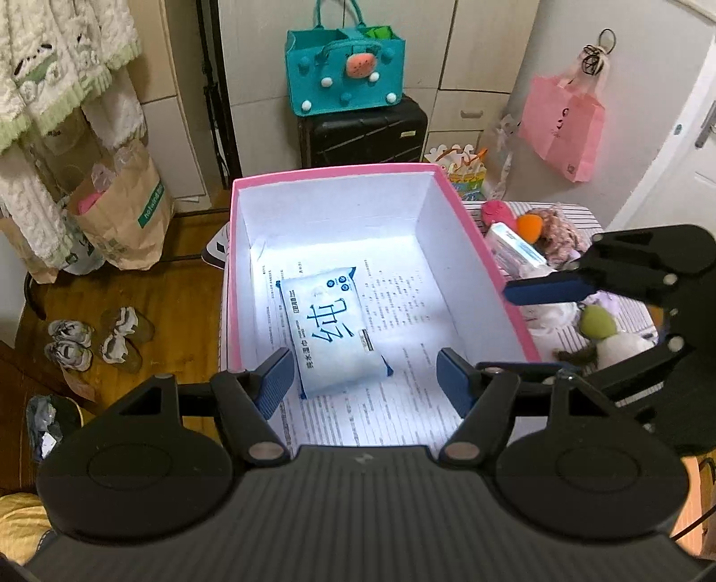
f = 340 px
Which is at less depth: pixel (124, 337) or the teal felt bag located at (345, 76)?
The teal felt bag located at (345, 76).
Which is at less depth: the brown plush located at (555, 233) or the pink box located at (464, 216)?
The pink box.
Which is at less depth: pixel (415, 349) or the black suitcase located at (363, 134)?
Pixel (415, 349).
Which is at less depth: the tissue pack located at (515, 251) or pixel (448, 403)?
Pixel (448, 403).
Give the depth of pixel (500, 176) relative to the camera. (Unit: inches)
46.5 in.
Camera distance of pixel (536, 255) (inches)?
13.6 in.
